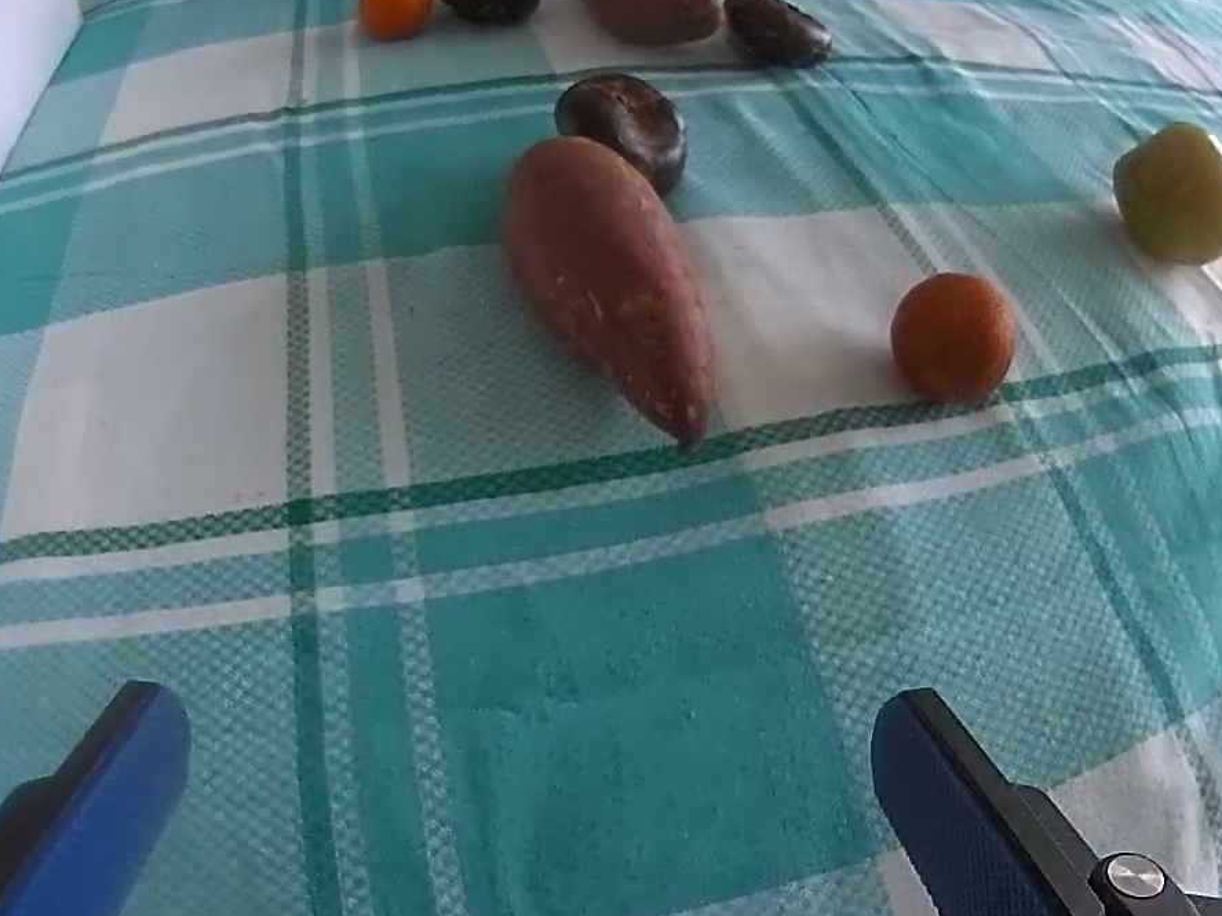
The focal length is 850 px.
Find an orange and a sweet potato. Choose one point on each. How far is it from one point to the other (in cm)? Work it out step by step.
Orange: pixel (951, 332), depth ≈ 18.1 cm
Sweet potato: pixel (591, 245), depth ≈ 18.6 cm
Gap in the image plane ≈ 8.7 cm
Depth gap = 18.6 - 18.1 = 0.5 cm
Total distance = √(gap in the image plane² + depth gap²) = √(8.7² + 0.5²) = 8.7 cm
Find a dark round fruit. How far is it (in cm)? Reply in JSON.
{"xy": [622, 115], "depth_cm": 22.6}
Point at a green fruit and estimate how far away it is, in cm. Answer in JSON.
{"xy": [1181, 196], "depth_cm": 21.2}
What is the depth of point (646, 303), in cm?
17.9
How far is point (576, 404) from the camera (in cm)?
19.9
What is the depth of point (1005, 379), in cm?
20.0
